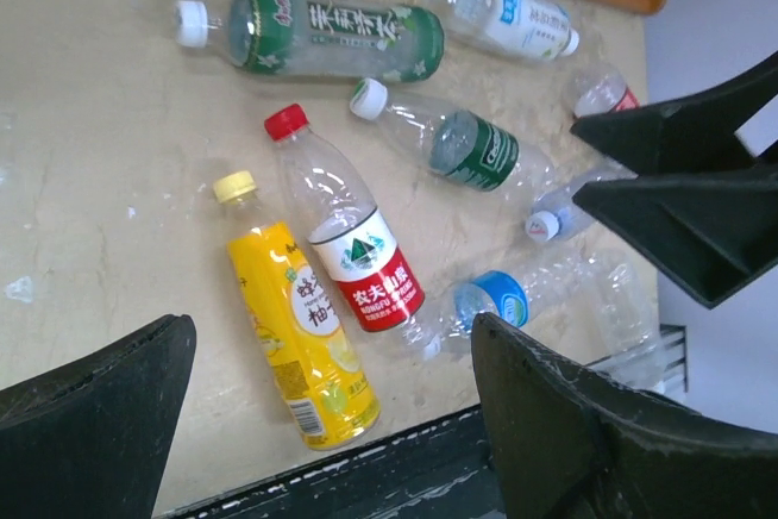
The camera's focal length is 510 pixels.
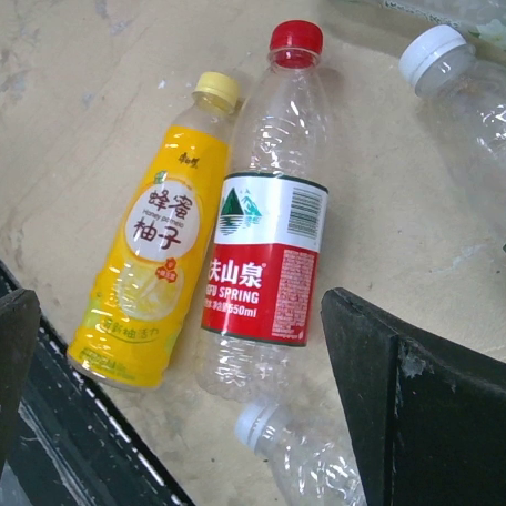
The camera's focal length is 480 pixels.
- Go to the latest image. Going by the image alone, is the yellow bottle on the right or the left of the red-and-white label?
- Left.
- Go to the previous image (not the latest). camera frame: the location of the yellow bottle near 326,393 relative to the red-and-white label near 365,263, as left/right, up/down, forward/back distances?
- 2.9 cm to the left, then 9.4 cm down, then 2.5 cm back.
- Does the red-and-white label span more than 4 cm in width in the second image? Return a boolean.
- True
